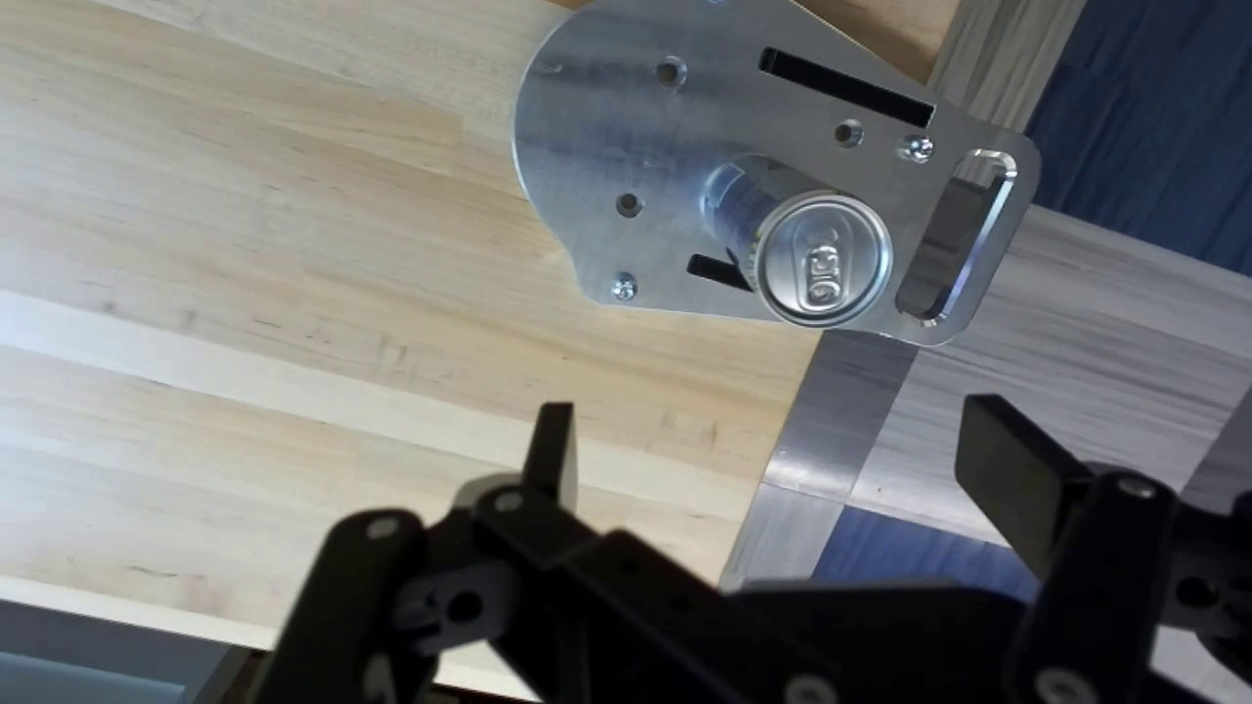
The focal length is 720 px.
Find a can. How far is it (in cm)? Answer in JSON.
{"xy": [802, 233], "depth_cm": 27.4}
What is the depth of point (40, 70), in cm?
35.5
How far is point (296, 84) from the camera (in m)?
0.362
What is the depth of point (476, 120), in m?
0.372
